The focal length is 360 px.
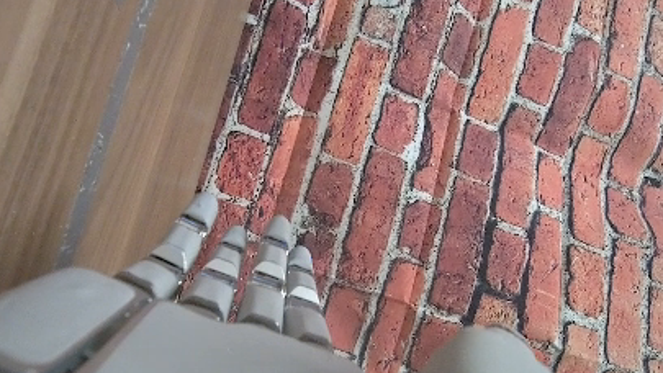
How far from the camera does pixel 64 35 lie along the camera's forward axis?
176mm

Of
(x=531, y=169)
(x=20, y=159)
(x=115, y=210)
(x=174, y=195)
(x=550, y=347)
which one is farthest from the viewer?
(x=531, y=169)

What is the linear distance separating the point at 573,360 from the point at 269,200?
1.600ft

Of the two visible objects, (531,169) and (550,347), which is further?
(531,169)

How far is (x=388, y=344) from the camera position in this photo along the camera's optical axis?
515 mm

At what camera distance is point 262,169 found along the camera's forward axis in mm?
524

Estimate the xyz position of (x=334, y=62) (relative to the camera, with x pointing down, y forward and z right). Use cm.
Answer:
(-16.8, 57.5, 0.2)

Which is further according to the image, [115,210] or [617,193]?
[617,193]

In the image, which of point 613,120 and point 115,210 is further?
point 613,120

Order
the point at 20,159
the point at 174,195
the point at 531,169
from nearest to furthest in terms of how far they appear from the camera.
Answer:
the point at 20,159 < the point at 174,195 < the point at 531,169

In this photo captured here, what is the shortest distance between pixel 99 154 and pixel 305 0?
1.453 ft

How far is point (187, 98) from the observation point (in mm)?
371

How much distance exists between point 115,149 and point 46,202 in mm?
70

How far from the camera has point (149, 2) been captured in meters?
0.254

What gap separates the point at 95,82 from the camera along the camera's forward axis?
208 millimetres

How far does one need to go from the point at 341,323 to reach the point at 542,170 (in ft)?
1.296

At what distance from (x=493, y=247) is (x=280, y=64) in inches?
15.83

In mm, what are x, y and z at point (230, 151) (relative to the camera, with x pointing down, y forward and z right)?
(-44, 515, -145)

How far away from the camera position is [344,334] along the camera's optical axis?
50.9cm

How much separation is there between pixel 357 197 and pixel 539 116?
0.333m

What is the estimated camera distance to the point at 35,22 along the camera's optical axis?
15.6 centimetres

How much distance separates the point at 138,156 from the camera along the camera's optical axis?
28.5 centimetres

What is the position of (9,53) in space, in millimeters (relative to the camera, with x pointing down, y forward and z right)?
(-49, 145, -130)
